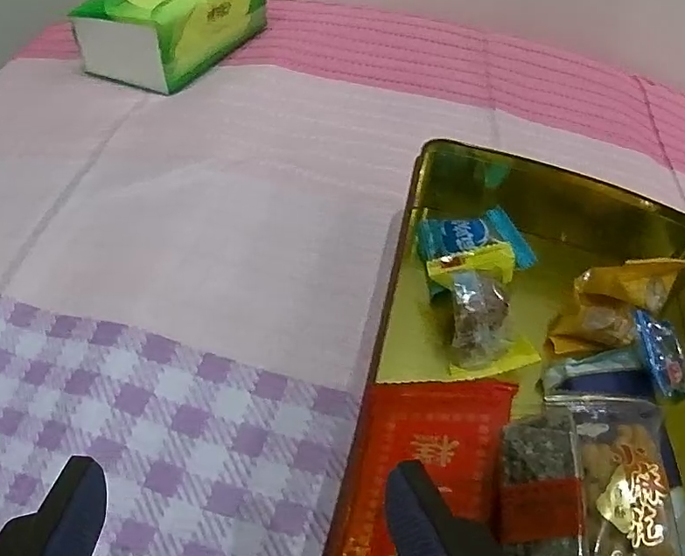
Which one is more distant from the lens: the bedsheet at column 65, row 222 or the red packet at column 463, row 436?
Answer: the bedsheet
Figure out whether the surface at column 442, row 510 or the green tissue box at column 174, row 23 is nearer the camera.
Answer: the surface at column 442, row 510
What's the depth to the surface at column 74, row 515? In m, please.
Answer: 0.083m
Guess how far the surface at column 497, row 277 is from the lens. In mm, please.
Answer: 239mm
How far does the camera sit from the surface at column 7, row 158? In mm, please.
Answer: 306mm
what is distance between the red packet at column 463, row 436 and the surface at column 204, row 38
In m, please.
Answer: 0.325m
